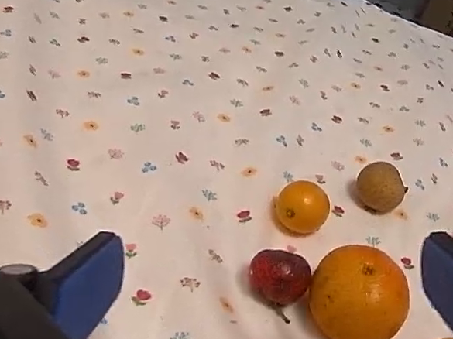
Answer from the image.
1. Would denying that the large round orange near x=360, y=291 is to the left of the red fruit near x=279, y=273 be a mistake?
No.
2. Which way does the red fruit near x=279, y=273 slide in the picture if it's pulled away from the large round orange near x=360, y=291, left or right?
Left.
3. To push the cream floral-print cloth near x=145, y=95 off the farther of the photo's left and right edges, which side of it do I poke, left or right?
Left.
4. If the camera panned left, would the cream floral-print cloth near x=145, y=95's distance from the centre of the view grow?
No.
